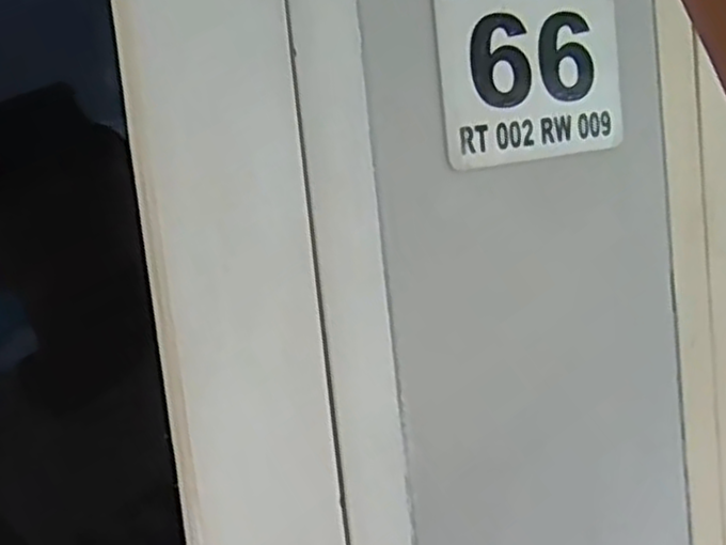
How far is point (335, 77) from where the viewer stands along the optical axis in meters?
0.43

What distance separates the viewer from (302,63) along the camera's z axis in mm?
425

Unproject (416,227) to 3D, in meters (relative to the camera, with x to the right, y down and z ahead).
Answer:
(0.034, -0.028, 0.473)

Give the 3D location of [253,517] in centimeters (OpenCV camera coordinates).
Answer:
(-5.8, 13.1, 43.7)

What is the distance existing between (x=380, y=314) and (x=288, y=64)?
158 millimetres

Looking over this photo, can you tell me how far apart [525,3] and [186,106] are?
0.773 feet

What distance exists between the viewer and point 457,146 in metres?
0.47

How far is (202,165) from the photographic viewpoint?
1.279ft

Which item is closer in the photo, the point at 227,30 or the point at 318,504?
the point at 227,30

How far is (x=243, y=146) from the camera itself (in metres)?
0.40

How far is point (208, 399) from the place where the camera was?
16.34 inches

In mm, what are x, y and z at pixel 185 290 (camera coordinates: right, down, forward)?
(-88, 8, 399)

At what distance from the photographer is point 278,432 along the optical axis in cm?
43.5

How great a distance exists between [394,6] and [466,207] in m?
0.14

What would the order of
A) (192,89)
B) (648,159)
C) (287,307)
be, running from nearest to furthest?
1. (192,89)
2. (287,307)
3. (648,159)

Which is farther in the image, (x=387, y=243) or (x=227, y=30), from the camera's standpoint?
(x=387, y=243)

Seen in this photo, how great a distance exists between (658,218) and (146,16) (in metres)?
0.40

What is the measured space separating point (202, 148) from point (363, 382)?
0.17 metres

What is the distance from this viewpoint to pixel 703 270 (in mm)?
602

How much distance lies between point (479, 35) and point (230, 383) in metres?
0.26

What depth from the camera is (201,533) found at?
0.43 meters

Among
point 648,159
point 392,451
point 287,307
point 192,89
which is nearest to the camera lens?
point 192,89

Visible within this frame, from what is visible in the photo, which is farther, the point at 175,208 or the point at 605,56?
the point at 605,56
